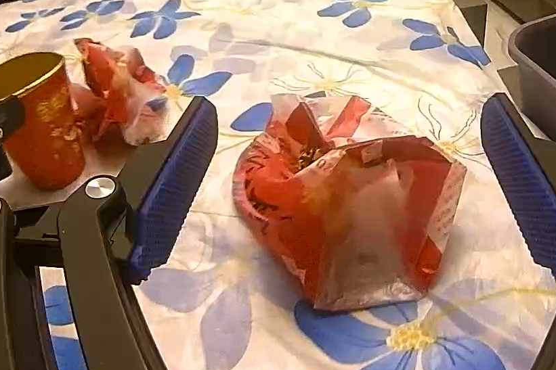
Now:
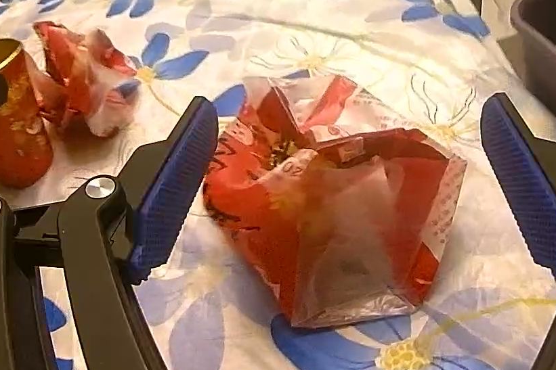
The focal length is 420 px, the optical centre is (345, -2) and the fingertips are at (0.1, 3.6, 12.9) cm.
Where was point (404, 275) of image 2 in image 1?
[411, 265]
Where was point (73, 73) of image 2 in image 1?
[112, 86]
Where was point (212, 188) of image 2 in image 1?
[255, 182]
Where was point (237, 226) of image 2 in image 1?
[273, 216]
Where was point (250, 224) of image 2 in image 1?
[286, 214]
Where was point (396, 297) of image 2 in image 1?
[405, 285]
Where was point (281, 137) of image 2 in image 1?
[307, 146]
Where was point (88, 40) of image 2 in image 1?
[126, 58]
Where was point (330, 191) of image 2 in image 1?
[351, 190]
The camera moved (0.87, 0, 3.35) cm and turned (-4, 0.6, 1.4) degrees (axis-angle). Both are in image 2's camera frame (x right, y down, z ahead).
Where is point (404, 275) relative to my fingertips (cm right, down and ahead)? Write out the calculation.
Same point in image 1: (411, 265)
Lens distortion: large, but it mostly cancels out here
With the camera's turn undone = (411, 265) rotated by (4, -0.6, -1.4) degrees = (410, 224)
Parallax in y = 224 − 275 = -51 px
Pixels from centre = 224 − (-2) = 226 px
Depth = (focal length × move down − pixels from centre × move ahead) ÷ parallax = (420 × 0 − 226 × 3.35) ÷ (-51) = (0 − 757.1) ÷ (-51) = -757.1 ÷ (-51) = 14.8 cm
Right of the camera ≈ 2.5 cm
Down from the camera ≈ 11.8 cm
Offset = (right, down, depth) − fingertips = (2.5, 11.8, 14.8) − (0.1, 3.6, 12.9) = (2.4, 8.2, 1.9) cm
Between the fingers? no
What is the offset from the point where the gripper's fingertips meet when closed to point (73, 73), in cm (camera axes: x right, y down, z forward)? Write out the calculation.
Same point in image 1: (112, 86)
Lens distortion: too large to triangulate
Depth ≈ 21.5 cm
Right of the camera ≈ -16.7 cm
Down from the camera ≈ 4.6 cm
Offset = (right, down, depth) − fingertips = (-16.7, 4.6, 21.5) − (0.1, 3.6, 12.9) = (-16.8, 1.0, 8.6) cm
Between the fingers? no
